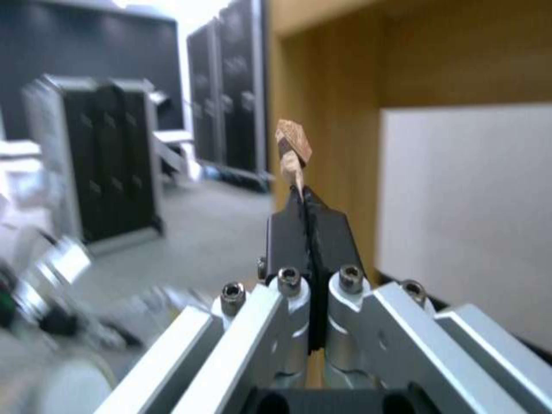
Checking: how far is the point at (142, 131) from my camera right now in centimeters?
~159.3 cm
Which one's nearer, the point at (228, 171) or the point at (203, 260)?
the point at (203, 260)
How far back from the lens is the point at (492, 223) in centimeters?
~84.3 cm
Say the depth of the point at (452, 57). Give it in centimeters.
~61.1 cm
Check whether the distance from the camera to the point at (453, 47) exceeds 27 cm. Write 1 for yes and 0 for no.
1
